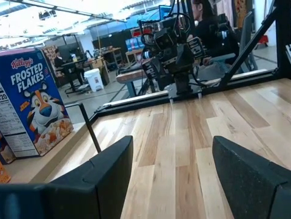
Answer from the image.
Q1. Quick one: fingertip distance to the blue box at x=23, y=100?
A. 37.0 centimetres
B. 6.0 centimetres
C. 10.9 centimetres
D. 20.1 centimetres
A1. D. 20.1 centimetres

